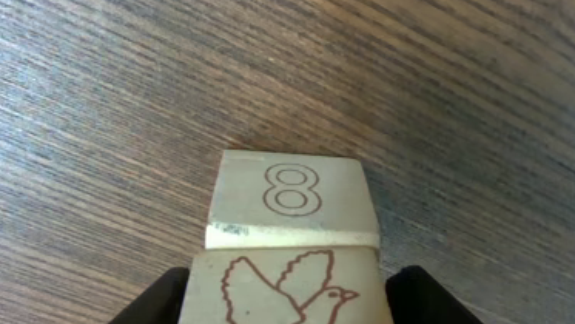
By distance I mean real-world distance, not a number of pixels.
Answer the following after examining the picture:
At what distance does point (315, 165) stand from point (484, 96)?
4.0cm

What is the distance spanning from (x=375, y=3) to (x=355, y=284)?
54 millimetres

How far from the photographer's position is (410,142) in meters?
0.113

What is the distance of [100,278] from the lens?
0.431 ft

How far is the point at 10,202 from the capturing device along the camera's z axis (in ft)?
0.395

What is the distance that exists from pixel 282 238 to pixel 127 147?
0.047 m

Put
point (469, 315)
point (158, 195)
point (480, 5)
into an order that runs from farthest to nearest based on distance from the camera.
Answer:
point (158, 195), point (480, 5), point (469, 315)

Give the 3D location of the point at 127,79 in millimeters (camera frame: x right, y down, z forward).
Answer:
(-34, -18, 105)

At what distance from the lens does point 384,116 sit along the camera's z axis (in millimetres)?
110

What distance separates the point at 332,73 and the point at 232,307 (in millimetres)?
52

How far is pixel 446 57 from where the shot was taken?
0.103m

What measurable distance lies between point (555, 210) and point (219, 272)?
86 millimetres

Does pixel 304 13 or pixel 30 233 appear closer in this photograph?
pixel 304 13

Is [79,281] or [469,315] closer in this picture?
[469,315]

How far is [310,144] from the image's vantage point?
0.113m

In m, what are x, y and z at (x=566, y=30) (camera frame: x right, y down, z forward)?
(0.058, -0.027, 0.100)

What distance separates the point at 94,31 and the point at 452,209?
9.0 cm

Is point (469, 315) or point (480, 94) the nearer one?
point (469, 315)

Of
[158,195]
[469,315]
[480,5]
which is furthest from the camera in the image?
[158,195]

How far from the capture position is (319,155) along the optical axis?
114 millimetres

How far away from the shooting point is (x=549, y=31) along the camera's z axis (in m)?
0.101

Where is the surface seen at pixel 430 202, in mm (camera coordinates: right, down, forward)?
(34, 10, 120)

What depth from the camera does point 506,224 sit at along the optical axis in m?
0.124
